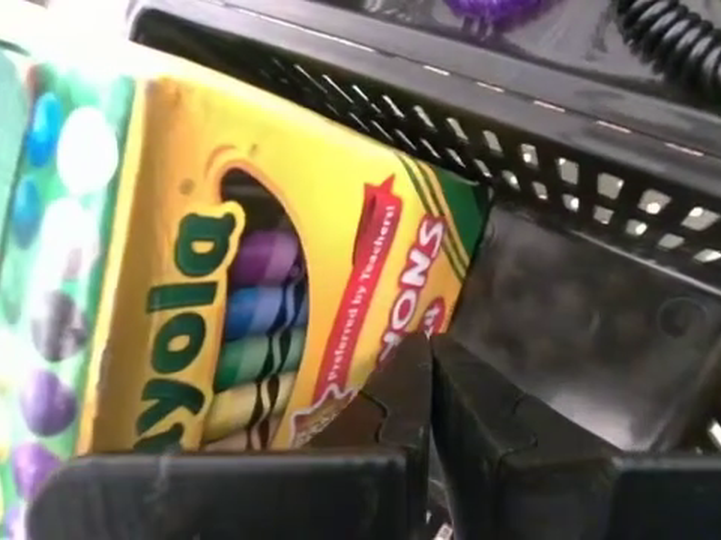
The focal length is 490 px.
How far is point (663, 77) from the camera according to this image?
0.327 ft

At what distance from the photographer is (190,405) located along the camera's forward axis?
63mm

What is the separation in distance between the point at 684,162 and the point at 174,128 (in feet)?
0.20

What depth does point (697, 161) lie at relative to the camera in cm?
6.1

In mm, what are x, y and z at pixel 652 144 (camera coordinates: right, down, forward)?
(40, -17, 64)

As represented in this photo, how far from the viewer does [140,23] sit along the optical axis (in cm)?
10.6

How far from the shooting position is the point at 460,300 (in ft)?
0.43

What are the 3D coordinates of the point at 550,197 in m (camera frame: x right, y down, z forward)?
(0.040, -0.015, 0.101)

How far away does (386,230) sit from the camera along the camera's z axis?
0.286 feet

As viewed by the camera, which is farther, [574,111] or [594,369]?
[594,369]

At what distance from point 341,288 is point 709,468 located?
2.25 inches

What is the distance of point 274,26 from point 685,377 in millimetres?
115

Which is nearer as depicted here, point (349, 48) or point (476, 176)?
point (349, 48)

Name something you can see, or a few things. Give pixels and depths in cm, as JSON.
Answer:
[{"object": "crayon box", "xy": [262, 300], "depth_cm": 6.8}]

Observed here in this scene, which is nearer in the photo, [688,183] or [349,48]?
[688,183]

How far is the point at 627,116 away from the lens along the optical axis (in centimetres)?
6.5

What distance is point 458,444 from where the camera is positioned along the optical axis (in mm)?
75
